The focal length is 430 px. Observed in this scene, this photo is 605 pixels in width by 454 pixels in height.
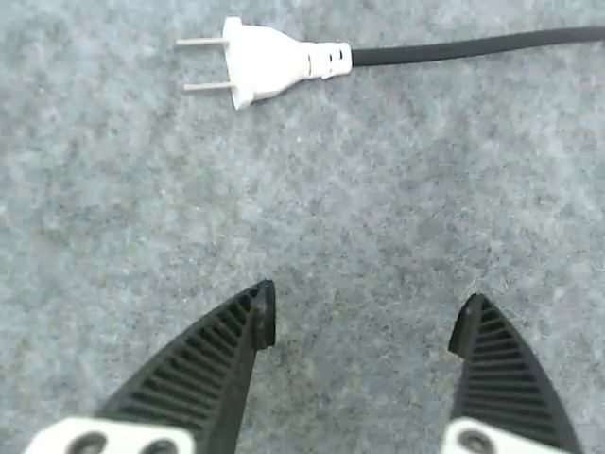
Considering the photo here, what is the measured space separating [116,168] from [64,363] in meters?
0.056

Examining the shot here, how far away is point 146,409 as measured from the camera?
0.081 meters

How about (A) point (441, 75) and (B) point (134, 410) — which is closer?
(B) point (134, 410)

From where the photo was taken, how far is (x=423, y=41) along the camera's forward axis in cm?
14.7

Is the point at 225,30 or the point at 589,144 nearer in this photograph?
the point at 225,30

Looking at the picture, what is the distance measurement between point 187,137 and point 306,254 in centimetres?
5.1

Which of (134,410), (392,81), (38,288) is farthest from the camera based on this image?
(392,81)

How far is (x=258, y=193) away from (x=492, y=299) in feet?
0.295

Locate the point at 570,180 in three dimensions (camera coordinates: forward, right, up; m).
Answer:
(0.160, 0.096, 0.018)

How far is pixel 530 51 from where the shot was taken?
15.7 centimetres

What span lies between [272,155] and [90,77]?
0.183ft

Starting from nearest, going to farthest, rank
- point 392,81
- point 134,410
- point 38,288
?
point 134,410 < point 38,288 < point 392,81

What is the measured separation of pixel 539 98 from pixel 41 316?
0.178 meters

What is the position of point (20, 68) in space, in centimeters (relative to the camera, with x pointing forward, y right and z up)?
(11.7, -8.0, 4.4)

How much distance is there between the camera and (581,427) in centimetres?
15.9

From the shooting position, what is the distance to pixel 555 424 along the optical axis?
0.082 metres

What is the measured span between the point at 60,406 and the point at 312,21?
136mm

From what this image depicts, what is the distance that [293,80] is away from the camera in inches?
5.32

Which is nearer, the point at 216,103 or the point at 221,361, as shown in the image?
the point at 221,361

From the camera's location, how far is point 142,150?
0.124 m

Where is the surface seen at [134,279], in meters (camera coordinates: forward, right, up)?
(0.123, -0.051, -0.015)

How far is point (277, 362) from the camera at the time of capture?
5.21 inches

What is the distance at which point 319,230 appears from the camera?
0.137m
